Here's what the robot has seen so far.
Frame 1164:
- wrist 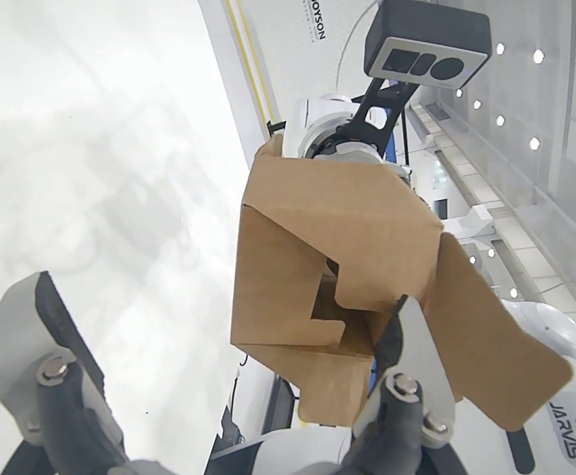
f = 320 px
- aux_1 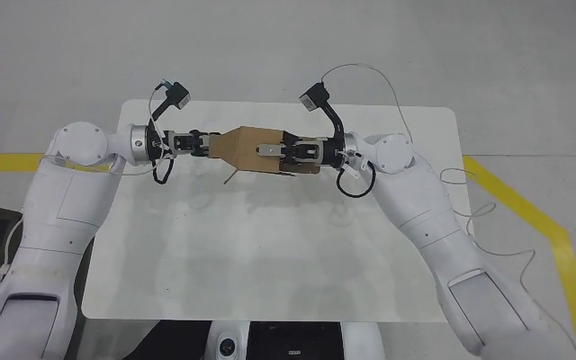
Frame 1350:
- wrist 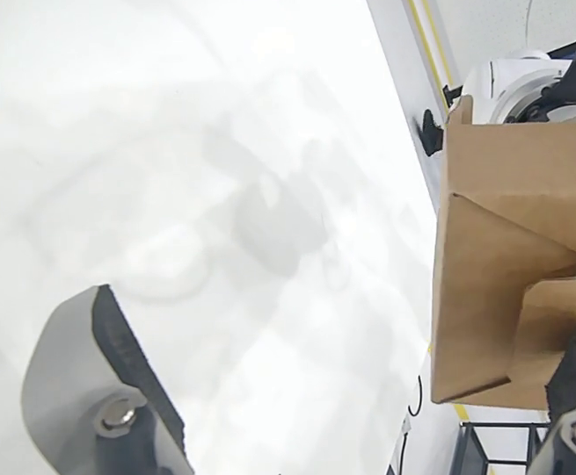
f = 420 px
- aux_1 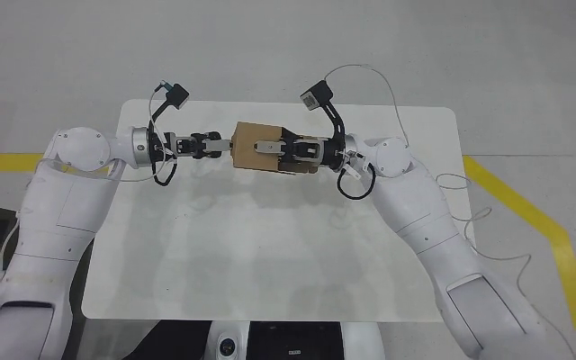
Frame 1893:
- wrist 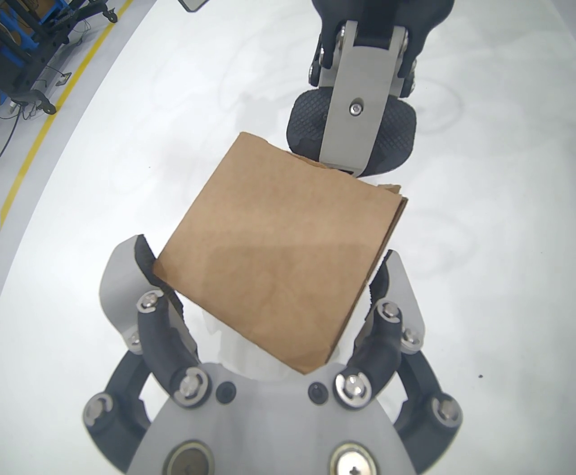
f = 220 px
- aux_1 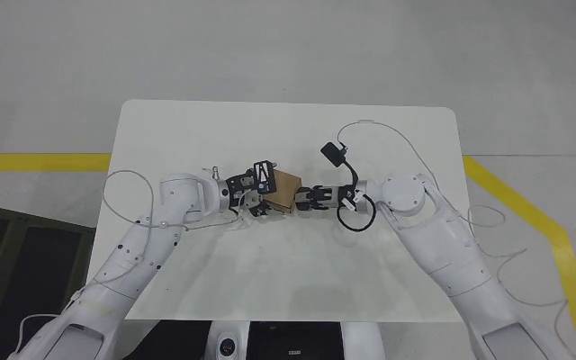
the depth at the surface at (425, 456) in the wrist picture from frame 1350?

174.8cm

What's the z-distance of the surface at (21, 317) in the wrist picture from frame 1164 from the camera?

7.1cm

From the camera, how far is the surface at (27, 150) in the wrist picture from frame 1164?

23.1cm

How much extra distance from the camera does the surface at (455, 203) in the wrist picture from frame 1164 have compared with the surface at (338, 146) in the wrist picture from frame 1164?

571.6cm

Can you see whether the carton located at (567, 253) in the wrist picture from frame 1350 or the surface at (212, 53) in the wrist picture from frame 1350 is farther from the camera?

the surface at (212, 53) in the wrist picture from frame 1350

